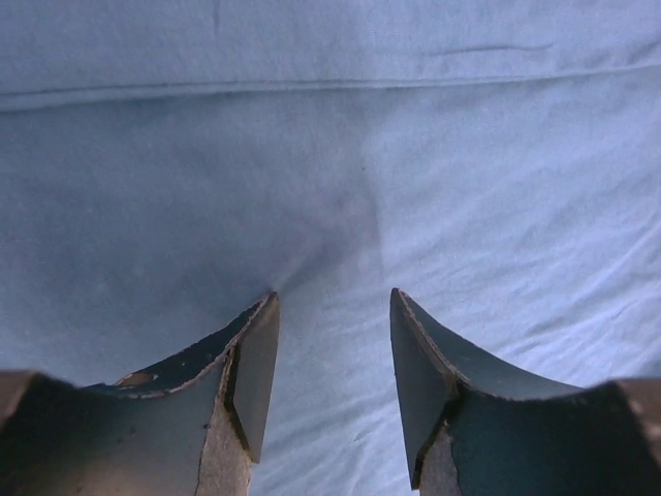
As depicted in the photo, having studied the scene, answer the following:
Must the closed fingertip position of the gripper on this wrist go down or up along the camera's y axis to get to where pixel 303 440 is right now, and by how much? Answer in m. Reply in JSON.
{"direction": "down", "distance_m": 0.066}

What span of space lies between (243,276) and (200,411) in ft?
0.263

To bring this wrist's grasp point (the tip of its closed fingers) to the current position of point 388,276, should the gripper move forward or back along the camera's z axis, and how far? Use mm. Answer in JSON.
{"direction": "forward", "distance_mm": 19}

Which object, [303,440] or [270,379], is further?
[303,440]

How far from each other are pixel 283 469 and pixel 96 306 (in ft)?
0.361

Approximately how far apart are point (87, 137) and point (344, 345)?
0.118 m

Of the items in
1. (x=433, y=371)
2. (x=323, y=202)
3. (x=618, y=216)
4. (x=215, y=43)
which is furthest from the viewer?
(x=618, y=216)

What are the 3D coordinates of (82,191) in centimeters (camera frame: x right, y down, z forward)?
(-7.3, -1.6, 11.4)

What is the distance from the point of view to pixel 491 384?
66 millimetres

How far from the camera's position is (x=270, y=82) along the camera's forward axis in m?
0.125

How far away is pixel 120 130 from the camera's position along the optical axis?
114 mm

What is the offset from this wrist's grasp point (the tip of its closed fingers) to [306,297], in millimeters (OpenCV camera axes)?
(-10, 0, 6)

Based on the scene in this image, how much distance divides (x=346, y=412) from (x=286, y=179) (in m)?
0.111

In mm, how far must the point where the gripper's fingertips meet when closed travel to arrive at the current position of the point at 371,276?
23

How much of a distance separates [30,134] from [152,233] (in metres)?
0.040

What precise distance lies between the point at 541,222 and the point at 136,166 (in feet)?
0.578

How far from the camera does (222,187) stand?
13.0cm

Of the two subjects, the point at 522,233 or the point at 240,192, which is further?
the point at 522,233

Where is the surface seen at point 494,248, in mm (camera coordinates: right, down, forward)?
(73, 0, 188)

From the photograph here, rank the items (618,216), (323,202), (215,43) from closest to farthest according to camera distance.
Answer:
(215,43) → (323,202) → (618,216)

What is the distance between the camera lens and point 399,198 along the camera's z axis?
0.158 m

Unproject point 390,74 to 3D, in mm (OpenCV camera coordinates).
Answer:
(19, -61, 140)

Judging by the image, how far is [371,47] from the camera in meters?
0.134

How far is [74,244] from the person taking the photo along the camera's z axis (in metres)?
0.118

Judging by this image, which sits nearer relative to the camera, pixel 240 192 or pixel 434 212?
pixel 240 192

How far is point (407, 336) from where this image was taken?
11.0 centimetres

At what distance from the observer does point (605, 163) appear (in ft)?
0.658
